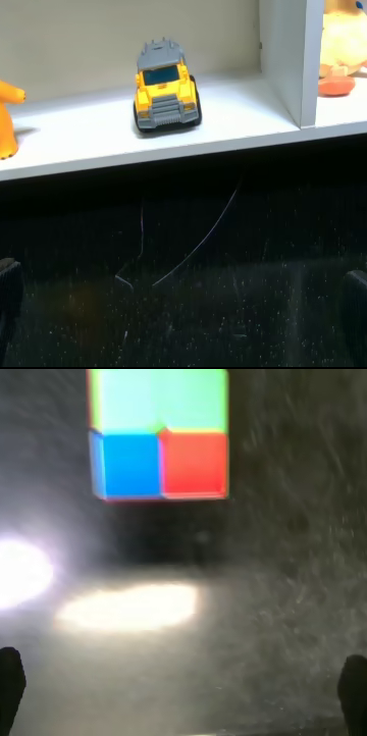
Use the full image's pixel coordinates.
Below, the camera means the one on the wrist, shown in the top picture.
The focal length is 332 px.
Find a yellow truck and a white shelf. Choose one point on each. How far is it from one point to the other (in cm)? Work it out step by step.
Yellow truck: pixel (166, 87), depth ≈ 30.7 cm
White shelf: pixel (79, 143), depth ≈ 33.7 cm
Offset in the image plane ≈ 10.0 cm
Depth offset = 33.7 − 30.7 = 3.0 cm
Distance = √(offset in the image plane² + depth offset²) = √(10.0² + 3.0²) = 10.4 cm
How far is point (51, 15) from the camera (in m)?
0.415
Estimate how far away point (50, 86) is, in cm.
46.6
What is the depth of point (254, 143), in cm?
28.9
